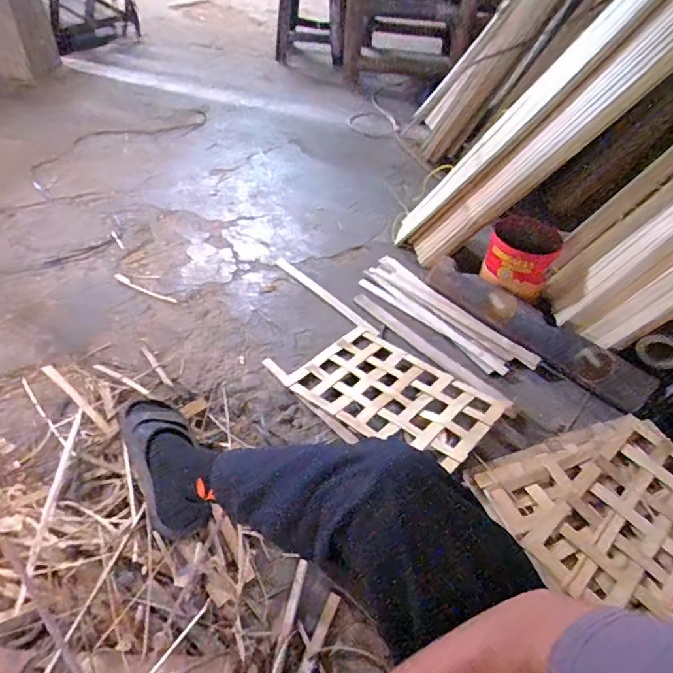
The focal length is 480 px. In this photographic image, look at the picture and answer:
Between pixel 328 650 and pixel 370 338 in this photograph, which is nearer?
pixel 328 650

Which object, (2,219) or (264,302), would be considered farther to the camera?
(2,219)

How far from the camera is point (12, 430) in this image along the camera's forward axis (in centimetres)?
81.9

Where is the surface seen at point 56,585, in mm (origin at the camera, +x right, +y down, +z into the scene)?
(-363, 322, 628)

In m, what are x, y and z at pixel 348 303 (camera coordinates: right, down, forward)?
(0.027, -0.074, 1.091)

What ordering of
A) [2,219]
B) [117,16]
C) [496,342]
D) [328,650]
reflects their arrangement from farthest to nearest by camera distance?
1. [117,16]
2. [2,219]
3. [496,342]
4. [328,650]

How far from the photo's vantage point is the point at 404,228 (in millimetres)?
1279

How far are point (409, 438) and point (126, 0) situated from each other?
2487 millimetres

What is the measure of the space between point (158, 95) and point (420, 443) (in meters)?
1.758

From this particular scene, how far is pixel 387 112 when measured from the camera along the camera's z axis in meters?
1.878

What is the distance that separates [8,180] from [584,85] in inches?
59.77

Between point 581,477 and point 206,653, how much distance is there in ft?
1.929

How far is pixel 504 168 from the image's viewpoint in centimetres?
110.7

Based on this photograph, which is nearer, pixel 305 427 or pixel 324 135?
pixel 305 427

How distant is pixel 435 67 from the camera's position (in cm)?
205.1

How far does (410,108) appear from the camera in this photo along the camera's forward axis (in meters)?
1.997

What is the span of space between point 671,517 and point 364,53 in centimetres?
206.8

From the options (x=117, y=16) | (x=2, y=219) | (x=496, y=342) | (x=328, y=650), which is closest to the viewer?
(x=328, y=650)

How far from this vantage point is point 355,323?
104.1 centimetres

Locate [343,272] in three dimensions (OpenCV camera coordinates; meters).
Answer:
(0.017, -0.155, 1.180)

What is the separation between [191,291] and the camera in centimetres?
107.8

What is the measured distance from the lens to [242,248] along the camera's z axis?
1226 mm

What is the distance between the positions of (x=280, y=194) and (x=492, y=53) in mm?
810
